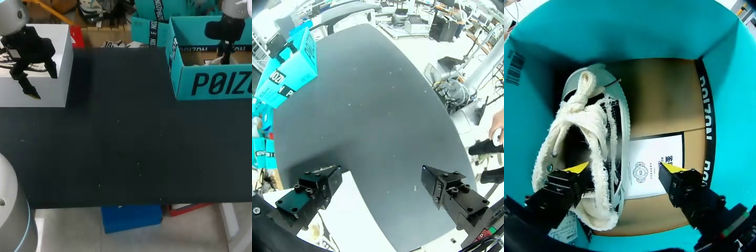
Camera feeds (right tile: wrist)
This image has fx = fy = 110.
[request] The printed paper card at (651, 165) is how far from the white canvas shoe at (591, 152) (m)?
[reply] Roughly 0.124 m.
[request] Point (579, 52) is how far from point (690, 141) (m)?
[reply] Roughly 0.230 m.
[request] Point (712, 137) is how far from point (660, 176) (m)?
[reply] Roughly 0.122 m.
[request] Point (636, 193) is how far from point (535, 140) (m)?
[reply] Roughly 0.186 m.
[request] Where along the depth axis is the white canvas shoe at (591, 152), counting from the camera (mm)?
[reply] Roughly 83 mm.
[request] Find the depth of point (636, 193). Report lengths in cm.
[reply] Roughly 17.6 cm.
